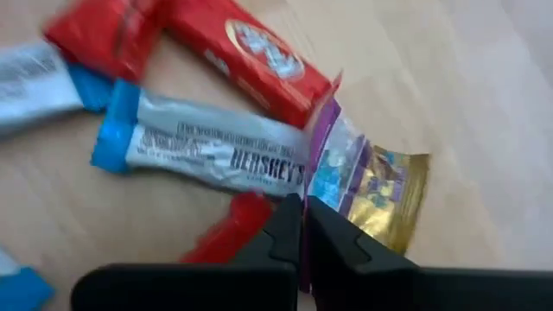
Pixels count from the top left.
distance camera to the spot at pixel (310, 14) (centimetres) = 14.5
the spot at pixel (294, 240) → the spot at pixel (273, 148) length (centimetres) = 4.7
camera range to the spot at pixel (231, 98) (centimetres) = 12.4
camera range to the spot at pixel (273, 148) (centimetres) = 10.9
